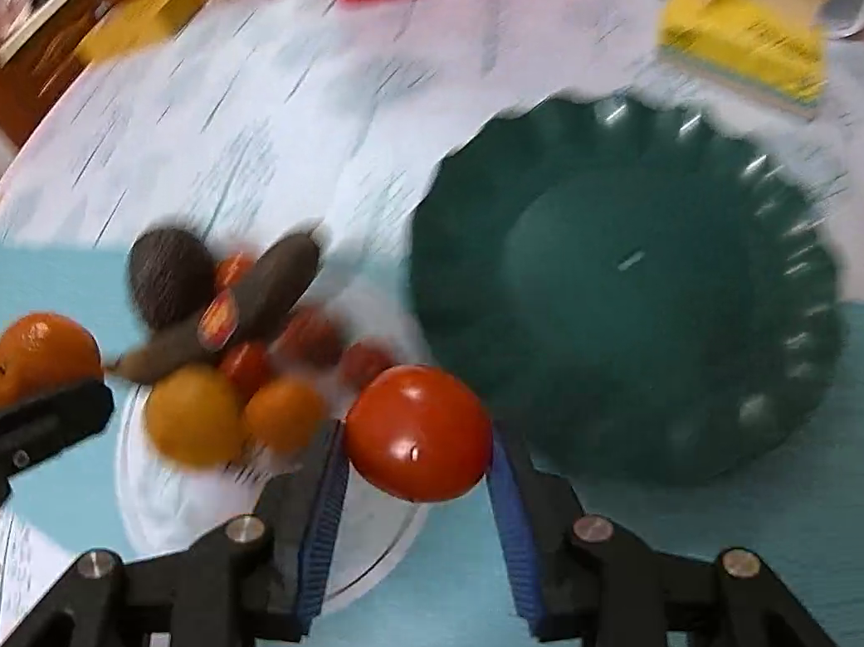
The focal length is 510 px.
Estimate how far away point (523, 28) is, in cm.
39.0
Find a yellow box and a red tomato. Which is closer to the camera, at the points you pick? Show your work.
Yellow box: pixel (148, 19), depth ~ 52.4 cm
Red tomato: pixel (416, 431), depth ~ 10.3 cm
Depths: 10.3 < 52.4
Closer: red tomato
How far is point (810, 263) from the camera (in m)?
0.211
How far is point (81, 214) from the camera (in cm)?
39.5
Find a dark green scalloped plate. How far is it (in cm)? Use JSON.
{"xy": [619, 270], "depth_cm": 25.2}
